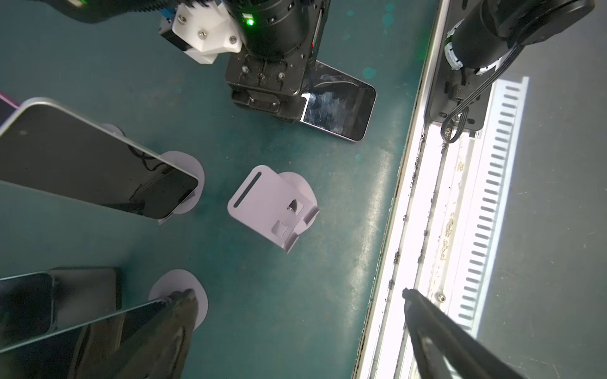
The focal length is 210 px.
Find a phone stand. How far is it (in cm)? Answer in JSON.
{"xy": [272, 203], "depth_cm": 21.5}
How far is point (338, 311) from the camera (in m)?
0.28
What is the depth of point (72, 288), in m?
0.30
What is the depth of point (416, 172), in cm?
28.6
